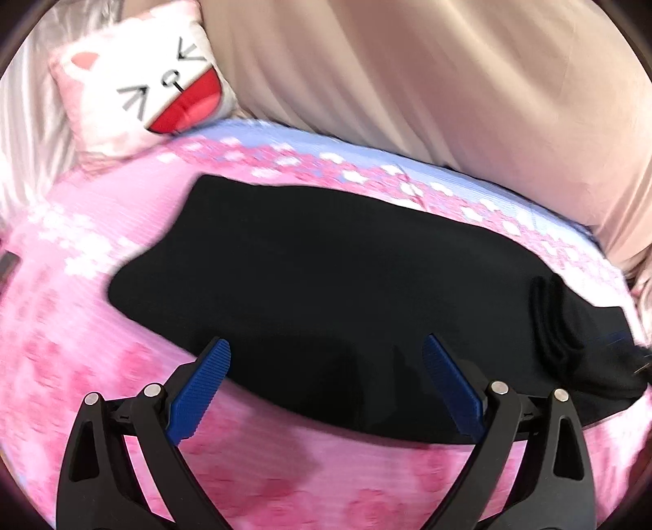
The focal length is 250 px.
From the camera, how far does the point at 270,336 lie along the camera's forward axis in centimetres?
14.1

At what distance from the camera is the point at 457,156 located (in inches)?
15.34

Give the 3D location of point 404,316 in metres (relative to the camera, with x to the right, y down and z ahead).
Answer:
(0.054, 0.035, 0.165)

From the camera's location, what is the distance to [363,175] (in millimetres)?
350

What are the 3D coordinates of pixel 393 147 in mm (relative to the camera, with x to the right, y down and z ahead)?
(129, -224, 428)

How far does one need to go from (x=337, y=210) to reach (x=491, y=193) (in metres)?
0.36

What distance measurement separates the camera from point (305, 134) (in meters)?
0.45

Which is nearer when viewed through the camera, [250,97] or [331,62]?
[331,62]

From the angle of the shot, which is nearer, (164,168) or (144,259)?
(144,259)

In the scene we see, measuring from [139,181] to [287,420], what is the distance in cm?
35.4

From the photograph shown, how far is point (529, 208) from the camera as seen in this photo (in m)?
0.39

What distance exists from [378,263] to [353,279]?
0.03 metres

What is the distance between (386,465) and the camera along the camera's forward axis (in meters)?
0.10

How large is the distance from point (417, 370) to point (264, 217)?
0.17m

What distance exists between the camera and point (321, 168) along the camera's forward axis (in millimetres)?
346

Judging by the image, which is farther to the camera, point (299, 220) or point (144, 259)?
point (299, 220)

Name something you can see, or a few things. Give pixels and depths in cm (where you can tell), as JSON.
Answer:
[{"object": "beige curtain", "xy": [448, 82], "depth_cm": 26.5}, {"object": "pink flowered bedspread", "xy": [102, 326]}, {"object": "black pants", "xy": [326, 277], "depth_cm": 17.9}, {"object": "cat-face cushion", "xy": [147, 85], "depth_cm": 26.4}]

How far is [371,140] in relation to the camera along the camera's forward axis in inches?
16.87
